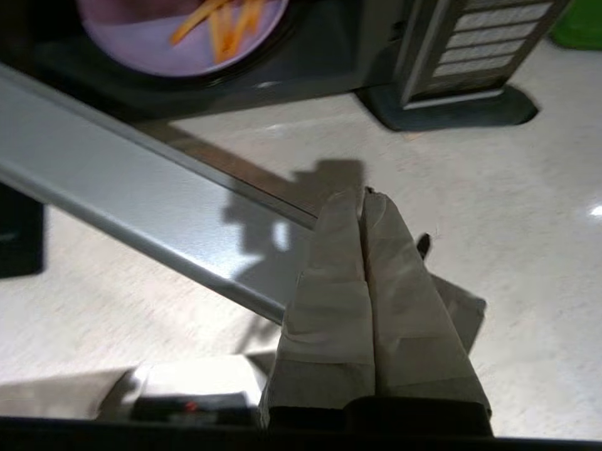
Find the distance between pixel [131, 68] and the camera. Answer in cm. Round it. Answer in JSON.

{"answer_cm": 38}

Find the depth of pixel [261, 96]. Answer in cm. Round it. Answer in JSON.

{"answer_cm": 40}

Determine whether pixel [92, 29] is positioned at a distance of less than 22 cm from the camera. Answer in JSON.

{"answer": false}

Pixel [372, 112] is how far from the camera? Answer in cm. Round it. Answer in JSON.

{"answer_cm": 43}

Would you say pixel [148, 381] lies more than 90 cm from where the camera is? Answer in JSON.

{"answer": false}

